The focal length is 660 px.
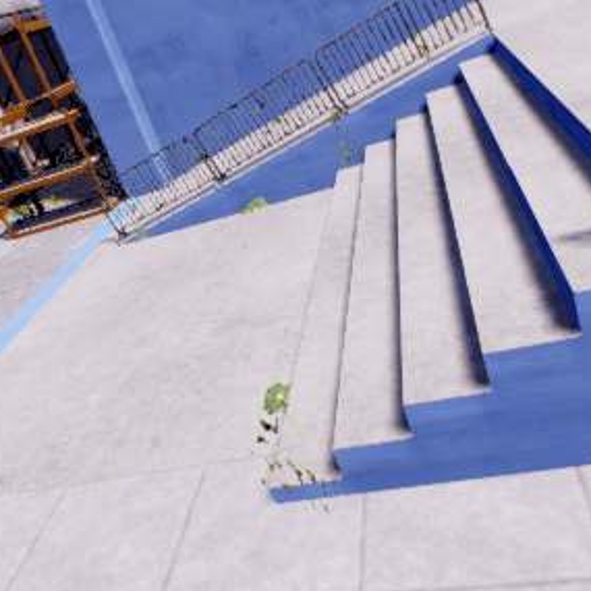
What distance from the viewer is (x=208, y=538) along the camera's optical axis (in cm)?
438

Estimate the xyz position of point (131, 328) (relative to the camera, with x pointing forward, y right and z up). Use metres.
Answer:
(7.95, -2.01, -0.38)

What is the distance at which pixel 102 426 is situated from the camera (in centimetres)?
620

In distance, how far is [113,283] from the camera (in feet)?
31.5

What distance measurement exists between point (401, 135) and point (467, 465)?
5674 millimetres

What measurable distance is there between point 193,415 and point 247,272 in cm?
281

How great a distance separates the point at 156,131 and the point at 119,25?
2.20m

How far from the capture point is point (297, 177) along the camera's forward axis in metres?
10.2

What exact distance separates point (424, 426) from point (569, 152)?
251cm

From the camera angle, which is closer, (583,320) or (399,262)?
(583,320)

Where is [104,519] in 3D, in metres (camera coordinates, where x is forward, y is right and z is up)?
(4.86, -1.42, -1.63)

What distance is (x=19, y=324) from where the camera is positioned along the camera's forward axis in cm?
933

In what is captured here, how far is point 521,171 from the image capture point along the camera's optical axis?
5.08 metres

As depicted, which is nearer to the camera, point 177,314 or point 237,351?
point 237,351

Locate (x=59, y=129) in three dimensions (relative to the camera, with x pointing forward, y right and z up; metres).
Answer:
(24.06, -8.93, 6.28)

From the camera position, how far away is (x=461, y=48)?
907 cm

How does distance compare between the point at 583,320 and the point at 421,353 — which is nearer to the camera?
the point at 583,320

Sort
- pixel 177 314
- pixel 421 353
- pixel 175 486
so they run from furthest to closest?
pixel 177 314 → pixel 175 486 → pixel 421 353

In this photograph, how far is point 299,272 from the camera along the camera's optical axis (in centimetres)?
782

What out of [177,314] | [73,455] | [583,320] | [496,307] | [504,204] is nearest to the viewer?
[583,320]

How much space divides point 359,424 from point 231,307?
3526mm

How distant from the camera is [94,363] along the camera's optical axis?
292 inches

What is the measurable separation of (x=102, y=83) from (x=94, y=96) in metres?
0.33
